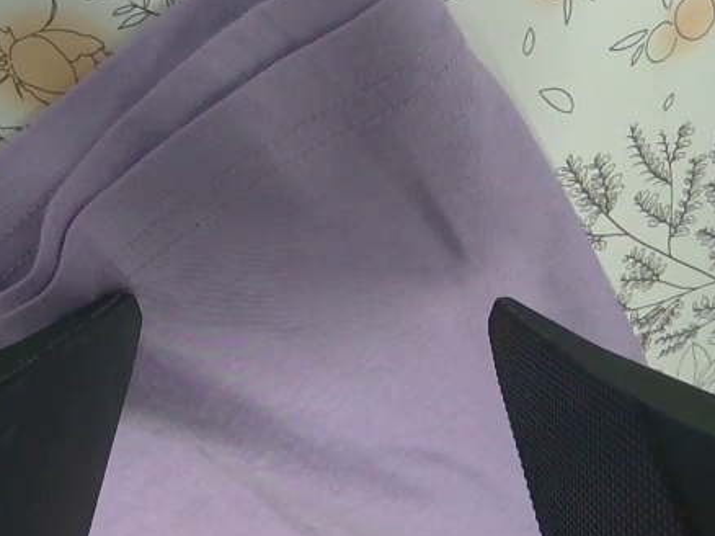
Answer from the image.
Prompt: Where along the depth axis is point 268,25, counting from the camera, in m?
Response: 0.122m

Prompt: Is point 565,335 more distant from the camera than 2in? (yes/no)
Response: Yes

